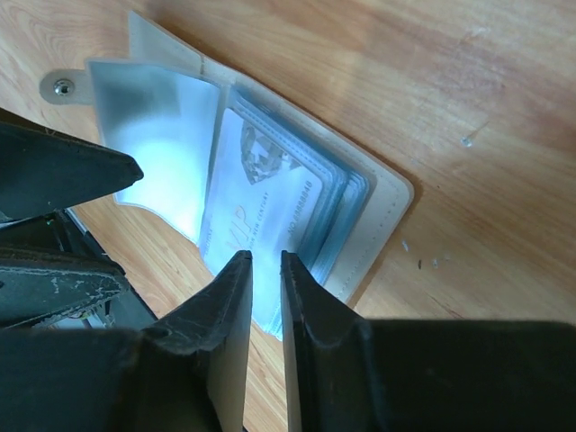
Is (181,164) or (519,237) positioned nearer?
(519,237)

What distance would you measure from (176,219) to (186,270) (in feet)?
0.178

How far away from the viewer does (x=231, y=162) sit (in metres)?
0.159

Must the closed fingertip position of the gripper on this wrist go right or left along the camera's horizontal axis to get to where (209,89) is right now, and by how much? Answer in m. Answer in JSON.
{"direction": "left", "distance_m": 0.019}

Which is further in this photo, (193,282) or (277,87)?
(193,282)

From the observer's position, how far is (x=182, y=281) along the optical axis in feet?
0.857

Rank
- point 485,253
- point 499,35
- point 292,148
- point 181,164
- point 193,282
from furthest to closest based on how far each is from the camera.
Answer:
point 193,282, point 181,164, point 292,148, point 485,253, point 499,35

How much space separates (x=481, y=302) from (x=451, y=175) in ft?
0.134

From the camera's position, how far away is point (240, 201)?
16.3cm

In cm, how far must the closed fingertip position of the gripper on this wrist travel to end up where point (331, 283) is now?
3.3

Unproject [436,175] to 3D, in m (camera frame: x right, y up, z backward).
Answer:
(0.044, 0.012, -0.117)

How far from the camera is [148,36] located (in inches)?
7.08

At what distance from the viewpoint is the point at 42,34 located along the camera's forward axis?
285 mm

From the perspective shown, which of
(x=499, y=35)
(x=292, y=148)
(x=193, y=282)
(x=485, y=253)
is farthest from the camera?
(x=193, y=282)

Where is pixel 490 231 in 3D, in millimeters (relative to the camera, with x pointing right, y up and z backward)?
(57, -4, -112)

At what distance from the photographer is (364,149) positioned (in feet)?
0.427

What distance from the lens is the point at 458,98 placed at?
4.15 inches

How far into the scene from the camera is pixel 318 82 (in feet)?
0.438

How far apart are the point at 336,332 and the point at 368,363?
3.9 centimetres

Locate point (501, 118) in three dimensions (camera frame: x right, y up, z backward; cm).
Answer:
(5.4, 2.5, -10.0)

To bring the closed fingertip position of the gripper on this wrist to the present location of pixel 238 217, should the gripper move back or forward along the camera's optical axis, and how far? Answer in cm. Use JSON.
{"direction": "forward", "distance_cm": 1.9}

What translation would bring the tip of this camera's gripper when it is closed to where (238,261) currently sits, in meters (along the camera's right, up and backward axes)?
(-0.002, 0.002, 0.023)

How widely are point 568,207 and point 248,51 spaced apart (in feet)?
0.383

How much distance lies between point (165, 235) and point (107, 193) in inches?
3.52

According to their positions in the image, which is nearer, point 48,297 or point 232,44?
point 48,297

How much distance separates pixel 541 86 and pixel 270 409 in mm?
220

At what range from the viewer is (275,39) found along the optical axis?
0.139 meters
